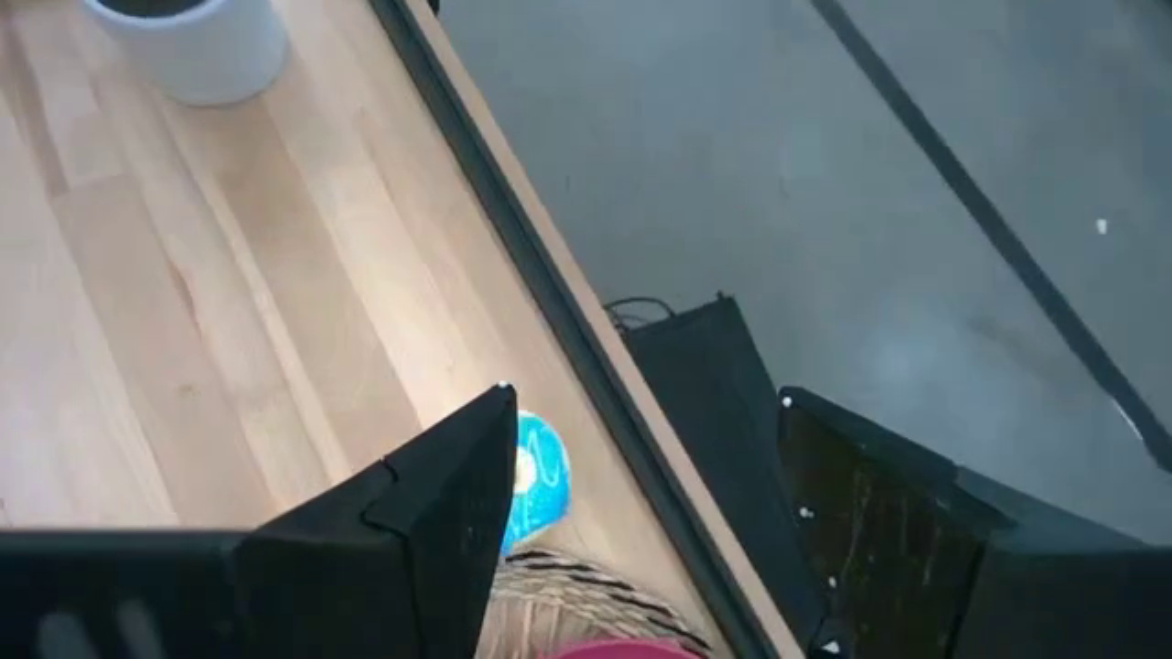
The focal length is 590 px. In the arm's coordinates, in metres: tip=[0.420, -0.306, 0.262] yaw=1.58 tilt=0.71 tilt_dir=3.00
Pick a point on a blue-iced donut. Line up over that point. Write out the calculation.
Blue-iced donut: at (533, 480)
Where the gripper would land: (549, 500)
Offset right in the picture ≈ -0.009 m
Offset up in the picture ≈ 0.011 m
Picture right, in the arm's axes = (cos(yaw), sin(yaw)) = (cos(1.58), sin(1.58)) = (-0.009, 1.000)
Picture up, in the arm's axes = (-sin(yaw), cos(yaw)) = (-1.000, -0.009)
Move = offset right × picture right + offset up × picture up = -0.009 × (-0.009, 1.000) + 0.011 × (-1.000, -0.009) = (-0.011, -0.009) m
Target = tip + move = (0.420, -0.306) + (-0.011, -0.009) = (0.409, -0.315) m
Distance to move = √((-0.011)² + (-0.009)²) = 0.014 m
Lined up already (within 0.02 m)? 0.014 < 0.02, so yes
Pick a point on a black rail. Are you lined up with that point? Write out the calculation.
Black rail: at (548, 275)
Where the gripper would land: (549, 500)
Offset right in the picture ≈ -0.004 m
Offset up in the picture ≈ 0.146 m
Picture right, in the arm's axes = (cos(yaw), sin(yaw)) = (cos(1.58), sin(1.58)) = (-0.009, 1.000)
Picture up, in the arm's axes = (-sin(yaw), cos(yaw)) = (-1.000, -0.009)
Move = offset right × picture right + offset up × picture up = -0.004 × (-0.009, 1.000) + 0.146 × (-1.000, -0.009) = (-0.146, -0.005) m
Target = tip + move = (0.420, -0.306) + (-0.146, -0.005) = (0.274, -0.311) m
Distance to move = √((-0.146)² + (-0.005)²) = 0.146 m
Lined up (within 0.02 m)? 0.146 ≥ 0.02, so no
